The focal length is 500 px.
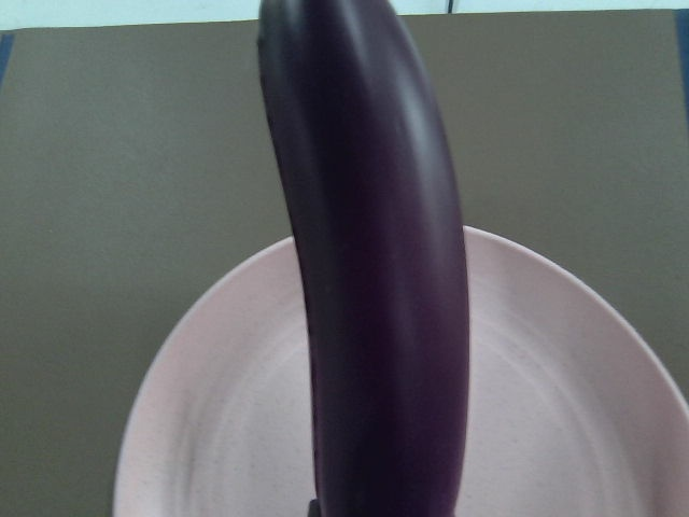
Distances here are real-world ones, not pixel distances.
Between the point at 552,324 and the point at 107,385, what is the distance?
21.4cm

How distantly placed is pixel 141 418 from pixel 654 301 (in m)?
0.235

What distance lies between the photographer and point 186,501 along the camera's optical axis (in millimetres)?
218

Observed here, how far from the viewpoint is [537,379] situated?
21.8cm

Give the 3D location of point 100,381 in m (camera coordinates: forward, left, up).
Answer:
(0.250, 0.122, -0.060)

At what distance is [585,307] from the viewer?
21.6 cm

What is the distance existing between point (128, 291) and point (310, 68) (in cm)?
19.8

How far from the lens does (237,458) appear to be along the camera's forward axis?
0.735 feet

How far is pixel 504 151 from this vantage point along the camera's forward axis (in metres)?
0.254

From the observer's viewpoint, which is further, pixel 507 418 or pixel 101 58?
pixel 101 58

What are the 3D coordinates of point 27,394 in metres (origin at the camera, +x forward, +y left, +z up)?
(0.253, 0.161, -0.068)

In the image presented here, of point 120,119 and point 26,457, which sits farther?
point 120,119

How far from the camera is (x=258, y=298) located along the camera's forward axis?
0.239 meters

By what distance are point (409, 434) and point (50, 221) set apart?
25.4 cm

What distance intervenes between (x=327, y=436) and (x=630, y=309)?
17.8cm

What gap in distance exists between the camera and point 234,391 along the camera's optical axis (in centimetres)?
23.1

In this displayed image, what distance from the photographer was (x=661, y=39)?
0.854ft

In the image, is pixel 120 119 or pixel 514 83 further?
pixel 120 119

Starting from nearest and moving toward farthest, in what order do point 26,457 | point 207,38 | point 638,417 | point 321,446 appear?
point 321,446 < point 638,417 < point 26,457 < point 207,38

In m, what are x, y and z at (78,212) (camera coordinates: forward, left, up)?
(0.279, 0.149, 0.027)

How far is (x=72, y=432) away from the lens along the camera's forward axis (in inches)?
9.60

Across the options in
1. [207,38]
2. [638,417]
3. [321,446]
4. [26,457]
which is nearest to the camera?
[321,446]
